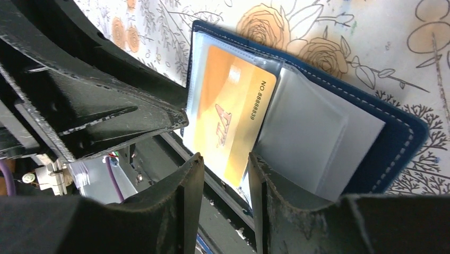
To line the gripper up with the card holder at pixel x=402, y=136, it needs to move 7 centimetres right.
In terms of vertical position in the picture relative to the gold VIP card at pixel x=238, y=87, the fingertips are further down.
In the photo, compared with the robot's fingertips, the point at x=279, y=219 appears lower.
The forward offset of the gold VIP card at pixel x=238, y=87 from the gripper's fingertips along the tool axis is 3 centimetres.
